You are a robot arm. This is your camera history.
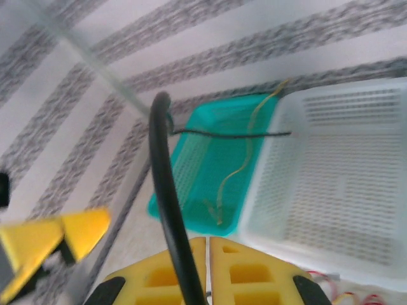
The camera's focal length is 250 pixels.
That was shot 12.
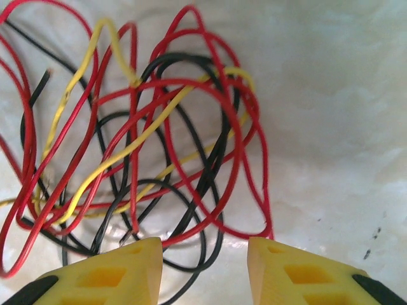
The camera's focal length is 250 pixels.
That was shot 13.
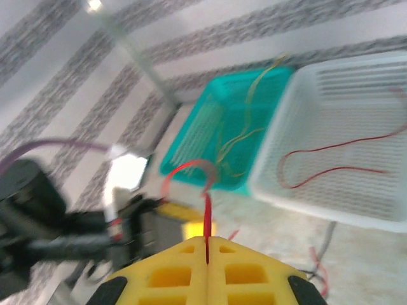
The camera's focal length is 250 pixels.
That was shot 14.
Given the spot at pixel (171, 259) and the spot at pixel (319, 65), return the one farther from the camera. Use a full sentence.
Seen from the camera, of the spot at pixel (171, 259) and the spot at pixel (319, 65) the further one is the spot at pixel (319, 65).
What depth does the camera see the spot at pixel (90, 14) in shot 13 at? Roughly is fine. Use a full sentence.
The spot at pixel (90, 14) in shot 13 lies at roughly 0.15 meters from the camera.
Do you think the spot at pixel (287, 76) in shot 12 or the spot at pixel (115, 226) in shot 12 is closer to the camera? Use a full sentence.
Between the spot at pixel (287, 76) in shot 12 and the spot at pixel (115, 226) in shot 12, the one closer to the camera is the spot at pixel (287, 76) in shot 12.
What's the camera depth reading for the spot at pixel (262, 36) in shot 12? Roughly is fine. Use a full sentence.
The distance from the camera to the spot at pixel (262, 36) in shot 12 comes out to 0.53 meters.
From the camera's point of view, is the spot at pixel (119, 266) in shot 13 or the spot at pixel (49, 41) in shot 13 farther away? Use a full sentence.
Out of the spot at pixel (49, 41) in shot 13 and the spot at pixel (119, 266) in shot 13, the one further from the camera is the spot at pixel (49, 41) in shot 13.
